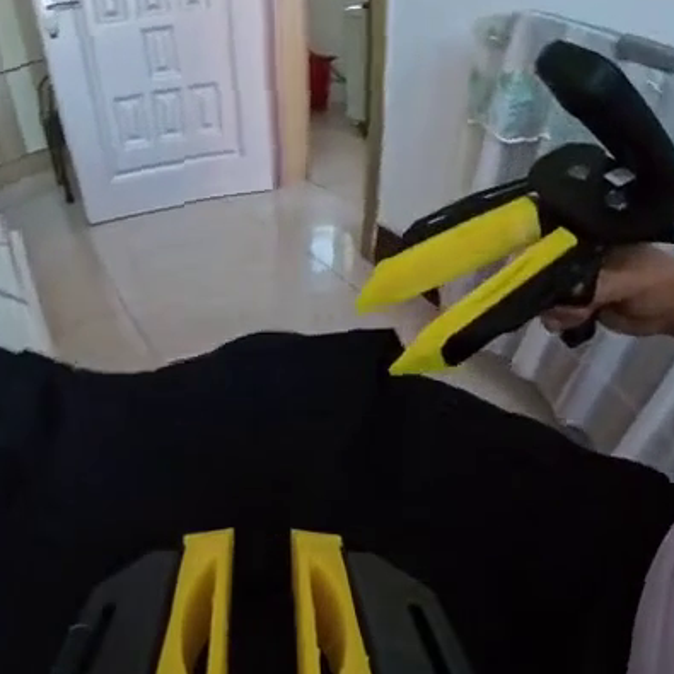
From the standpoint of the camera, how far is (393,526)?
11.11 inches

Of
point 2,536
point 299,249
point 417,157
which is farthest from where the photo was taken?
point 299,249

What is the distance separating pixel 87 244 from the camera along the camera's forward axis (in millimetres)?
2273

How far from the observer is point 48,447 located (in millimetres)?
294

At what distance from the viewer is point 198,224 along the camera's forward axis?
7.880 feet

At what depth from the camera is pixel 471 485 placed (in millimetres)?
314

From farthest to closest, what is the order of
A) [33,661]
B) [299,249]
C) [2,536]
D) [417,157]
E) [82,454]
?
[299,249], [417,157], [82,454], [2,536], [33,661]

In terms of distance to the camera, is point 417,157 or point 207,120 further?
point 207,120

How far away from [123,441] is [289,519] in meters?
0.131

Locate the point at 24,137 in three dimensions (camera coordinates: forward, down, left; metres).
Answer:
(3.237, -1.769, 2.205)

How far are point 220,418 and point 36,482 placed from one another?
13.6 centimetres

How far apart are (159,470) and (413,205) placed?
1.534 metres

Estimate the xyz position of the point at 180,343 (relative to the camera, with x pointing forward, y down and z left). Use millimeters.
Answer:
(1630, 5, 531)

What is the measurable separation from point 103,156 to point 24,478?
2.448m

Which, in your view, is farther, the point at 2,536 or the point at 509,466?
the point at 509,466

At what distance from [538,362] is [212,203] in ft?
6.506

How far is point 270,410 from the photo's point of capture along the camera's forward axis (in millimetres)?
335

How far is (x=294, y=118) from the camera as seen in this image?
8.377 feet

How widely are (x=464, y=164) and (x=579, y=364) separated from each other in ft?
1.996

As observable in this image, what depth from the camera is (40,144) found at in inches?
130.73

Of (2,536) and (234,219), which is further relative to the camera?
(234,219)

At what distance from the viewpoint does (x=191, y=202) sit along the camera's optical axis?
2612 millimetres

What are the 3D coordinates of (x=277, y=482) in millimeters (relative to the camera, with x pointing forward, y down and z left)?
(291, 90, 37)
